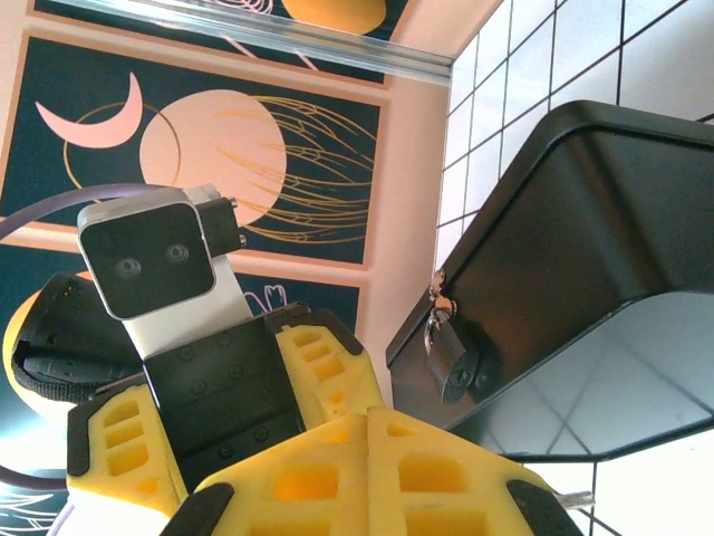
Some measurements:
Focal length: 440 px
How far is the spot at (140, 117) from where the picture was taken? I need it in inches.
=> 29.8 in
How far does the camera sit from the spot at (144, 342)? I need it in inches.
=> 7.4 in
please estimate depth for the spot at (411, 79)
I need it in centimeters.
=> 85.1 cm
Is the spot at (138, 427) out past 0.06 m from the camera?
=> Yes
